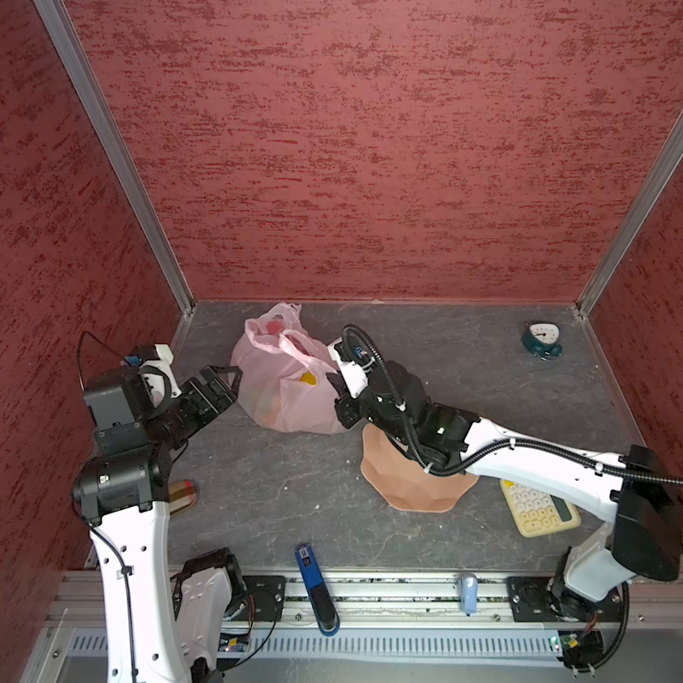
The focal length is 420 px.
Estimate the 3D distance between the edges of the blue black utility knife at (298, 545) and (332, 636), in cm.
15.6
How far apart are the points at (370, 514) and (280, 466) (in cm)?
22.2
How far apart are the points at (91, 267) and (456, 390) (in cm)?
85.9
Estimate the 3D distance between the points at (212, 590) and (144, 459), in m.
0.279
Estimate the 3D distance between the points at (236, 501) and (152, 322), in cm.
53.0
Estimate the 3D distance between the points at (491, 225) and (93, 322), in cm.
93.7
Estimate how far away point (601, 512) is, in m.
0.463
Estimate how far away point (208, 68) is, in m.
0.792
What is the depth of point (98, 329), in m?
0.881
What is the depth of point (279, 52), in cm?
76.9
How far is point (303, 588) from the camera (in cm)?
76.5
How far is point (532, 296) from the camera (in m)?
1.262
